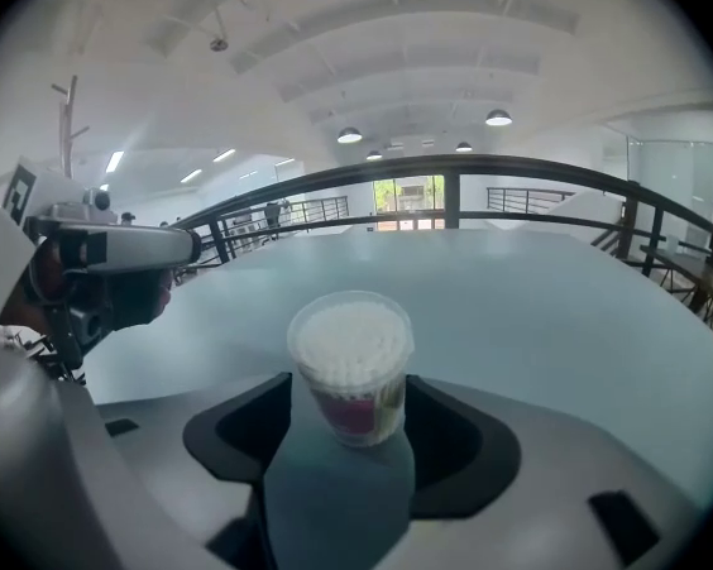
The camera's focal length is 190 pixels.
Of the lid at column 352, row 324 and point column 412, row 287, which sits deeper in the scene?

Point column 412, row 287.

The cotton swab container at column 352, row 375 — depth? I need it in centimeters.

7.1 centimetres.

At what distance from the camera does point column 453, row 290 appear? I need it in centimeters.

28.9 centimetres.

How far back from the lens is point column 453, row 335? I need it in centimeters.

19.6 centimetres.

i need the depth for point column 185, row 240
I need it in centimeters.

9.9 centimetres.

